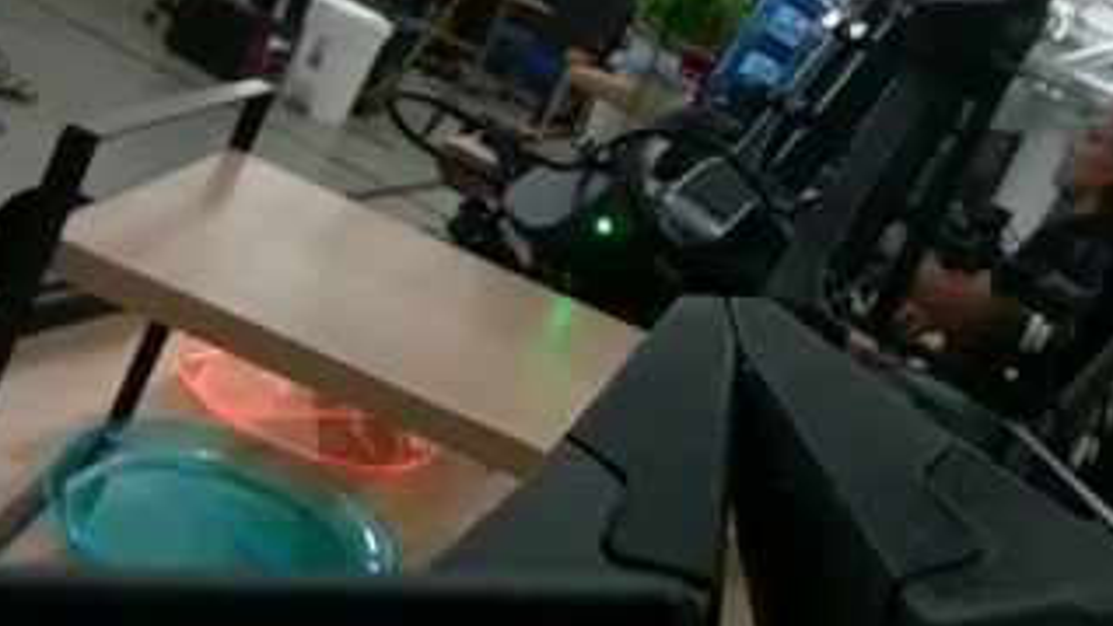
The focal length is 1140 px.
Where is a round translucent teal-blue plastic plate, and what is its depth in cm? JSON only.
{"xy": [173, 494], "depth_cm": 52.3}
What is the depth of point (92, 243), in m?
0.362
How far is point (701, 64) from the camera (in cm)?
235.6
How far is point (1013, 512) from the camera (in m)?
0.064
